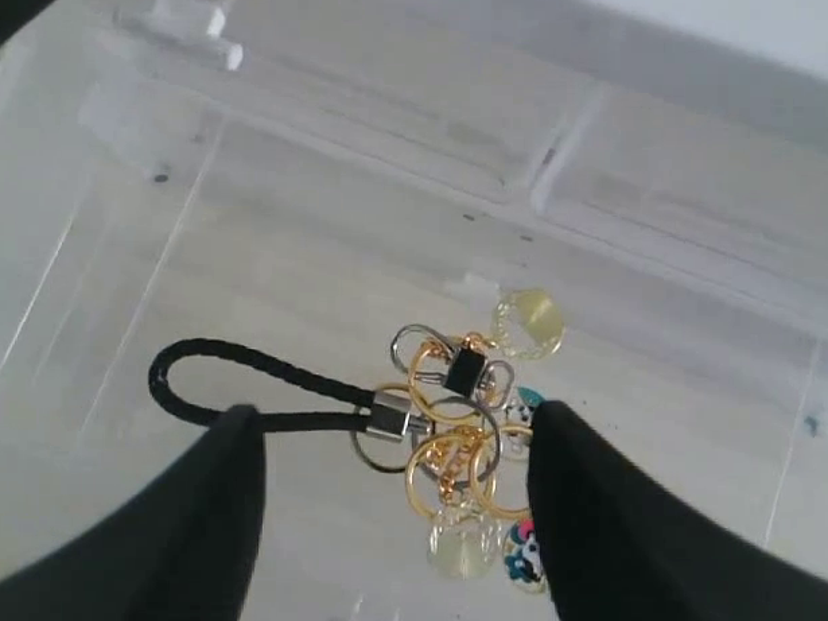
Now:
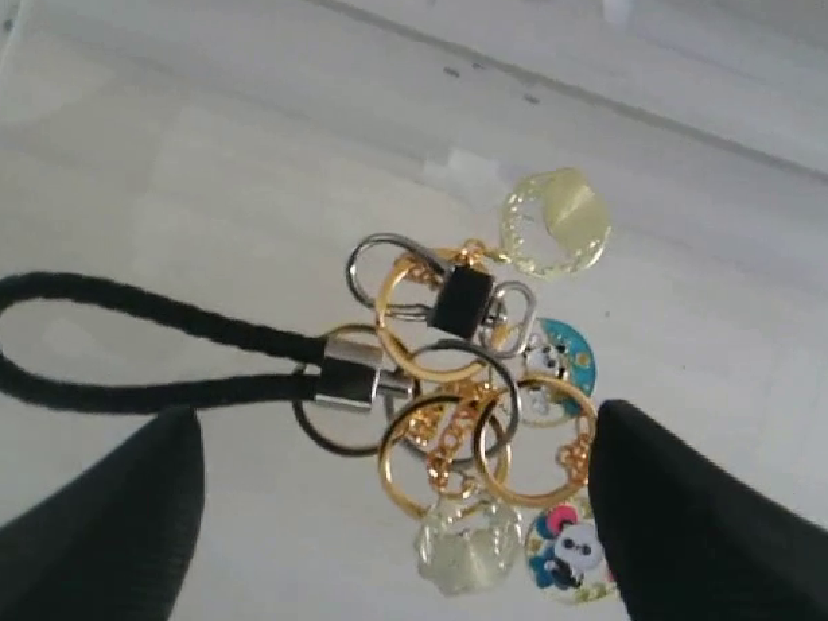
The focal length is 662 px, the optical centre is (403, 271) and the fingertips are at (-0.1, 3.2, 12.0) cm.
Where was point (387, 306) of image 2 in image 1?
[415, 372]
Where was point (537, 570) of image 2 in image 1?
[510, 566]
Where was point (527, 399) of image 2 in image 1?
[507, 442]
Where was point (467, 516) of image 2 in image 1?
[463, 522]
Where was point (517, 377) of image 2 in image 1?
[501, 426]
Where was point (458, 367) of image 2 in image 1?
[461, 415]
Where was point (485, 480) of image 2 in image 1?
[476, 496]
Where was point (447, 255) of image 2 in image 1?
[457, 340]
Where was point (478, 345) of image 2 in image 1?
[475, 401]
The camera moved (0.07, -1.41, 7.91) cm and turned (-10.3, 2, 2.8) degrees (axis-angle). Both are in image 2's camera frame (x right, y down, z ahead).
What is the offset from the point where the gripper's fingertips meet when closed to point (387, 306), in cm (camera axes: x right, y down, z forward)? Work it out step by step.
Match in image 1: (415, 372)
Lens distortion: small
Without the rotation = (415, 372) rotated by (10.3, -2, -2.8) degrees = (394, 252)
Parallax in y = 252 − 306 = -54 px
Pixels from centre = 252 − 271 = -19 px
Depth = (focal length × move down − pixels from centre × move ahead) ÷ parallax = (662 × (-1.41) − (-19) × 7.91) ÷ (-54) = (-933.42 − (-150.29)) ÷ (-54) = -783.13 ÷ (-54) = 14.5 cm
Right of the camera = (x − centre x) × depth ÷ focal length = (387 − 403) × 14.5 ÷ 662 = -0.4 cm
Down from the camera = (y − centre y) × depth ÷ focal length = (306 − 271) × 14.5 ÷ 662 = 0.8 cm
From the fingertips = (right, down, depth) − fingertips = (-0.4, 0.8, 14.5) − (-0.1, 3.2, 12.0) = (-0.3, -2.4, 2.5) cm
Would closing now pinch that exact spot? no
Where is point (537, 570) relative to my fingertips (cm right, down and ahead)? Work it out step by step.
Match in image 1: (510, 566)
Lens distortion: small
Without the rotation = (510, 566) rotated by (10.3, -2, -2.8) degrees = (491, 427)
Parallax in y = 427 − 570 = -143 px
Pixels from centre = 427 − 271 = 156 px
Depth = (focal length × move down − pixels from centre × move ahead) ÷ parallax = (662 × (-1.41) − 156 × 7.91) ÷ (-143) = (-933.42 − 1233.96) ÷ (-143) = -2167.38 ÷ (-143) = 15.2 cm
Right of the camera = (x − centre x) × depth ÷ focal length = (537 − 403) × 15.2 ÷ 662 = 3.1 cm
Down from the camera = (y − centre y) × depth ÷ focal length = (570 − 271) × 15.2 ÷ 662 = 6.9 cm
From the fingertips = (right, down, depth) − fingertips = (3.1, 6.9, 15.2) − (-0.1, 3.2, 12.0) = (3.2, 3.7, 3.2) cm
Would closing now pinch that exact spot? no
